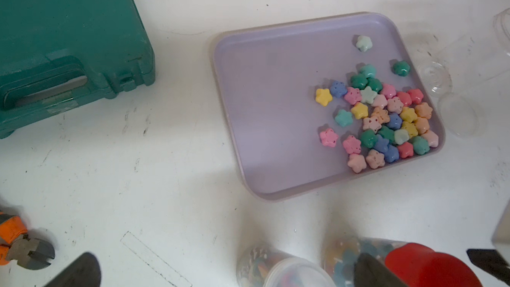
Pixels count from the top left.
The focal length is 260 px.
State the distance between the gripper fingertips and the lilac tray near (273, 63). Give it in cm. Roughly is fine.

Roughly 31 cm.

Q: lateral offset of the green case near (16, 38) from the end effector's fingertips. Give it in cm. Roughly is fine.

For the green case near (16, 38): 22 cm to the left.

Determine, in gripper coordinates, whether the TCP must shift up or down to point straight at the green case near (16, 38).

In gripper coordinates, the vertical direction toward the green case near (16, 38) is up.

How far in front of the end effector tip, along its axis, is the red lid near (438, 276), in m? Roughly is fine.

0.06 m ahead.

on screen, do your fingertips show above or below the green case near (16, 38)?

In the camera image, the fingertips are below the green case near (16, 38).

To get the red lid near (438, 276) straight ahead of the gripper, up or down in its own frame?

In the tool frame, the vertical direction toward the red lid near (438, 276) is down.

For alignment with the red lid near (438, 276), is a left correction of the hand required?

No

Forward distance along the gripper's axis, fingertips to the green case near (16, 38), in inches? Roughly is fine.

Close to 8 in.

